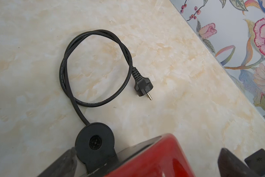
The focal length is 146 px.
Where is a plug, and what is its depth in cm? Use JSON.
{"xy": [142, 88], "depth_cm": 30.4}
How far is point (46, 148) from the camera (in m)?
0.217
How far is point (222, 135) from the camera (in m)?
0.354
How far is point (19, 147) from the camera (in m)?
0.206
